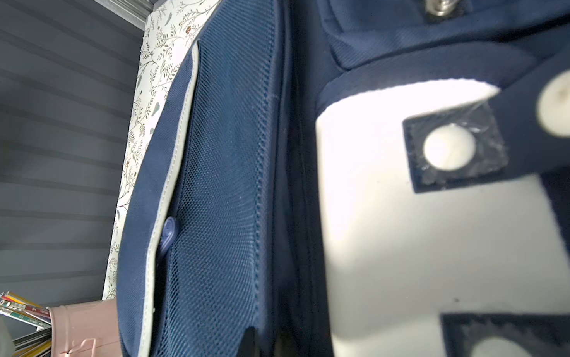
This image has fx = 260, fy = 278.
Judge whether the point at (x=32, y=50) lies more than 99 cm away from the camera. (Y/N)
N

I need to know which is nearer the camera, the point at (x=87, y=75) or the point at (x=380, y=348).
The point at (x=380, y=348)

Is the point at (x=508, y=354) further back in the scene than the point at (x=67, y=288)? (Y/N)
N

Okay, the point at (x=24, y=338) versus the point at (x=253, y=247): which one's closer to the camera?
The point at (x=253, y=247)

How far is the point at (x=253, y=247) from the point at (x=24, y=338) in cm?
Roughly 41.0 cm

